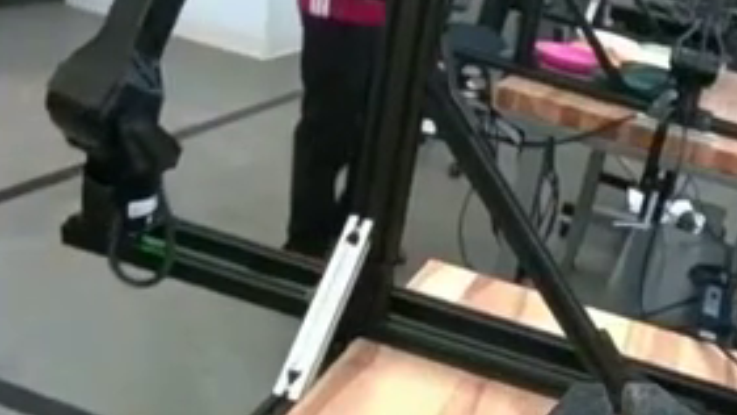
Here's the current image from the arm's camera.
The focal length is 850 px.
Find the depth of point (237,53). 4.77 m
which is deeper point (578,229) or point (59,358) Point (578,229)
How far is point (515,101) from point (59,358)? 1.20 m
Could you figure out which of point (515,101) and point (714,321) is farther away? Point (714,321)
Is point (339,374) in excess of 0.29 m from the lens? Yes or no? Yes
So how far away from us is point (30,292) in this picture? 2.36 m
Estimate the real-world distance between point (714,321) and point (339,374). 1.82 m
